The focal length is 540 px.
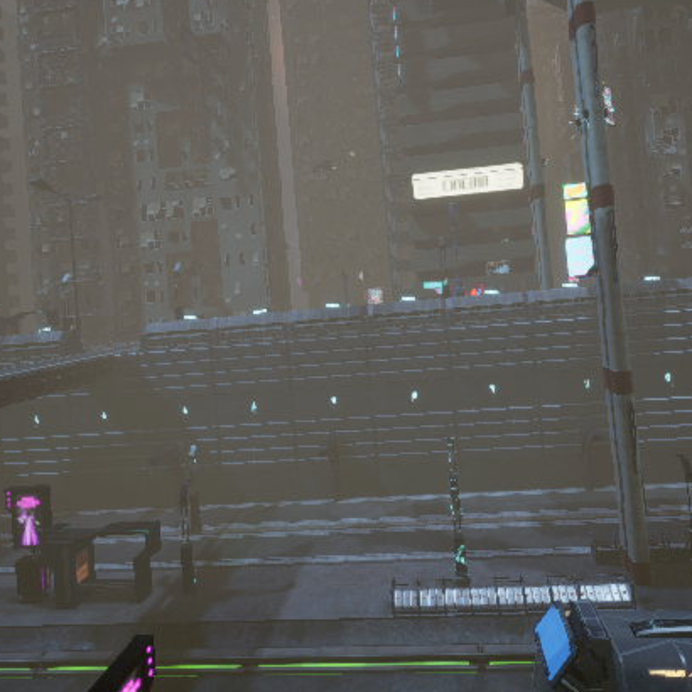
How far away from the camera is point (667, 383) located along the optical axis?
37147 millimetres

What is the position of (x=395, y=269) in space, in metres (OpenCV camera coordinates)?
(5.24, -8.13, 54.87)

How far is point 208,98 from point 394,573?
48.2 meters

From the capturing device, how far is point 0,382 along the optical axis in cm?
3294

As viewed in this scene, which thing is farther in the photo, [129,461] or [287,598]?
[129,461]

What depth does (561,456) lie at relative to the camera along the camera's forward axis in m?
39.0

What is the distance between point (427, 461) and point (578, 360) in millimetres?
13013

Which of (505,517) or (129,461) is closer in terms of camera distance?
(505,517)

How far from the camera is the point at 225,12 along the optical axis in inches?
2060

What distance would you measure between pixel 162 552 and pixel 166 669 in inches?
412

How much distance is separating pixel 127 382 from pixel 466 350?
26.2 meters

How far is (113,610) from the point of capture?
30458 millimetres

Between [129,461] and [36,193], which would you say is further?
[36,193]

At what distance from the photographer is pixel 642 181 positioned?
46897 mm

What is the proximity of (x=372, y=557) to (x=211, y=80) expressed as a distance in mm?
45837

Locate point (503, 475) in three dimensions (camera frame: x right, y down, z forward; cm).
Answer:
(1149, 905, 3984)

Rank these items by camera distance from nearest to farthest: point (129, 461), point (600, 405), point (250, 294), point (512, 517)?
point (512, 517) < point (600, 405) < point (129, 461) < point (250, 294)

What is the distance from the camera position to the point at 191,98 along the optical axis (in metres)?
57.8

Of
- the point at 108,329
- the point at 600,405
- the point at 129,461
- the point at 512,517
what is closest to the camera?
the point at 512,517

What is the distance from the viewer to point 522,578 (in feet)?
86.6

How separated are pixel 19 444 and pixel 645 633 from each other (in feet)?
149

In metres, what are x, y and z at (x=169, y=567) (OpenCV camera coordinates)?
(-10.15, 12.64, 34.35)

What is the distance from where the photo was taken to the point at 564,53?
215 ft
